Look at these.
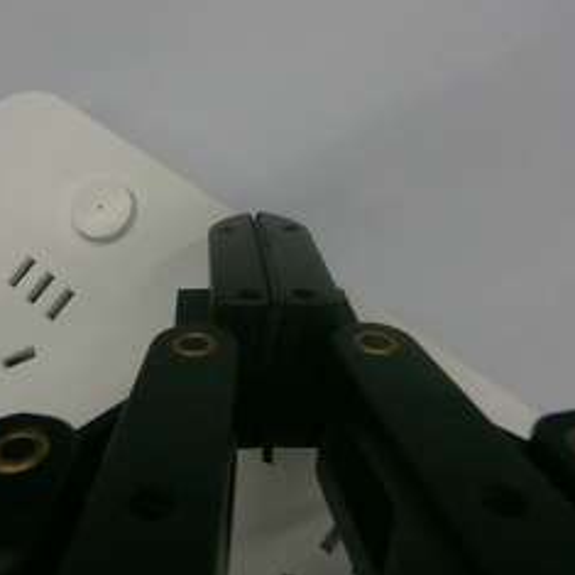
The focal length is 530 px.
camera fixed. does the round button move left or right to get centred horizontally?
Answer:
right
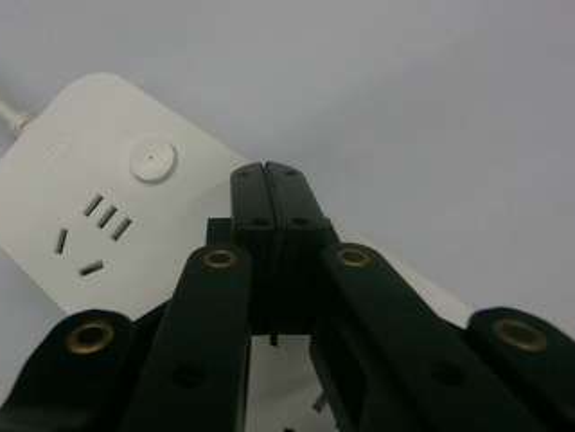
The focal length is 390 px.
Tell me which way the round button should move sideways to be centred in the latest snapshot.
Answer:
right
